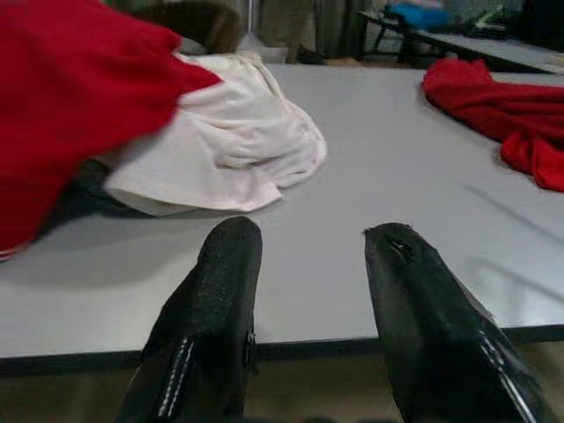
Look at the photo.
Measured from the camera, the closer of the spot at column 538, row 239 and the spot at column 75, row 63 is the spot at column 75, row 63.
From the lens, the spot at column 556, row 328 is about 21.0 cm away.
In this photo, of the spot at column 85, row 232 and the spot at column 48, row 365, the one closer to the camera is the spot at column 48, row 365.
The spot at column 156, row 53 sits 24.1 cm from the camera.
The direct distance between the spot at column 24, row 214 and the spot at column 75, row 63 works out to 9.6 cm.
